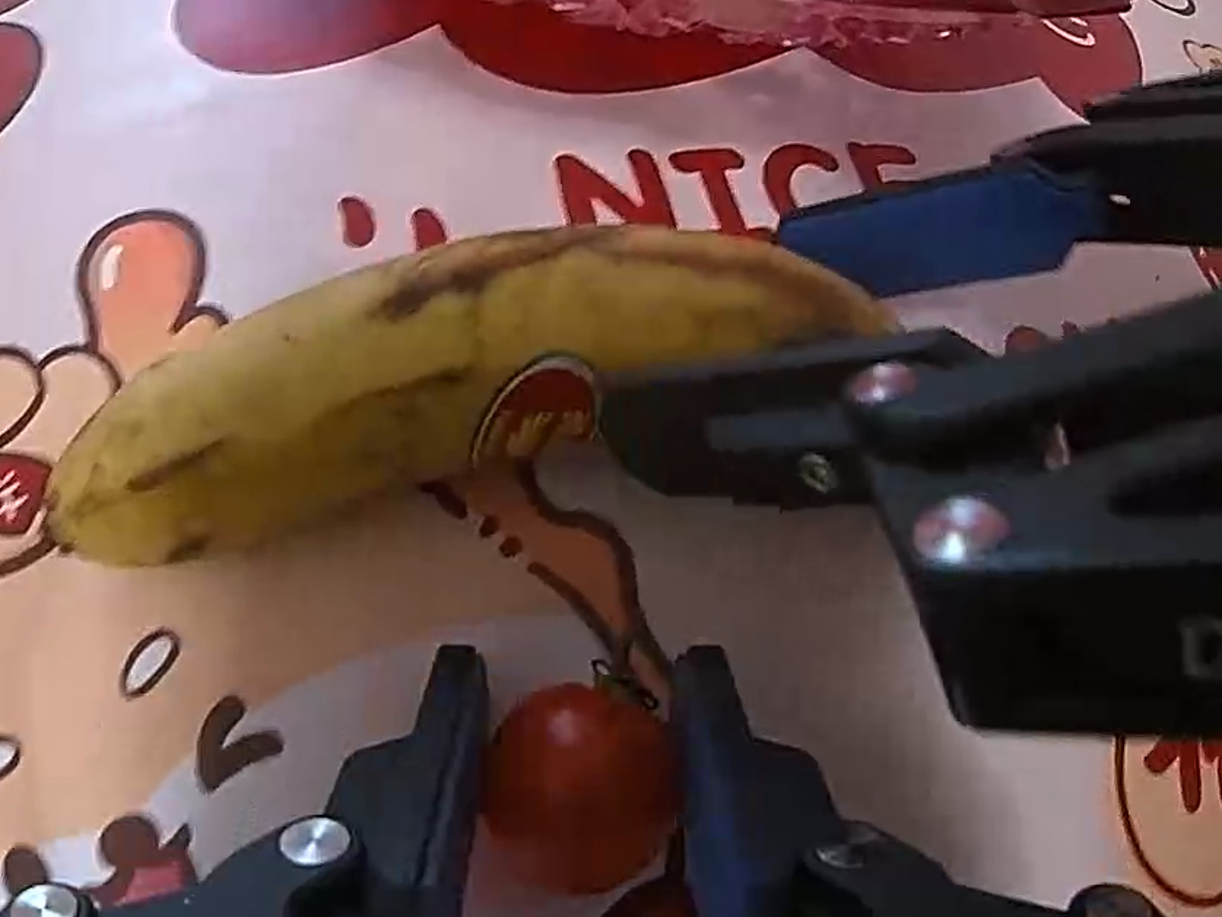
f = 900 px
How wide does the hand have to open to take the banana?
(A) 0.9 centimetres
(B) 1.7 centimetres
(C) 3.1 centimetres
C
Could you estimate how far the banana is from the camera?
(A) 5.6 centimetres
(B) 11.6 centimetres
B
